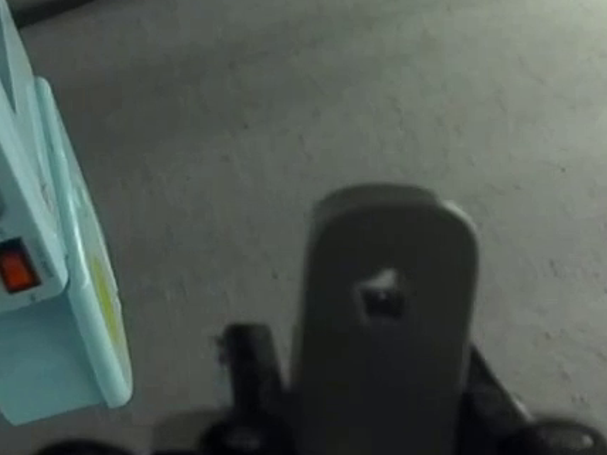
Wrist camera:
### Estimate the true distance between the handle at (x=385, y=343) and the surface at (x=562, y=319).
3.8 ft or so.

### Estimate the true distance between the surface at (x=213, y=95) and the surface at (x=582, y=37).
1.8 ft or so.

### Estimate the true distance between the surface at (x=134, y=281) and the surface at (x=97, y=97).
1.3 ft or so.

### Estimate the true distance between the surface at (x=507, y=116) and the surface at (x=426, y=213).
4.5 ft or so.

